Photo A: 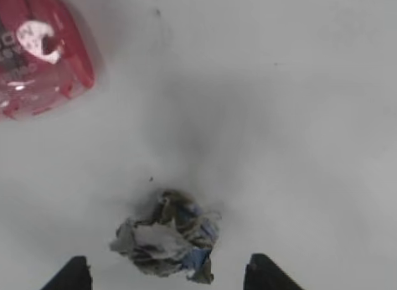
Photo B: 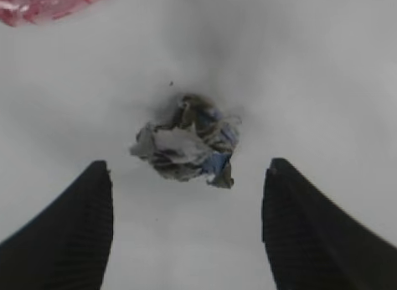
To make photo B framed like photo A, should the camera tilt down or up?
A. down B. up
B
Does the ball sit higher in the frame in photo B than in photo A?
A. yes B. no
A
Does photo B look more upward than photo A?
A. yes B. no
B
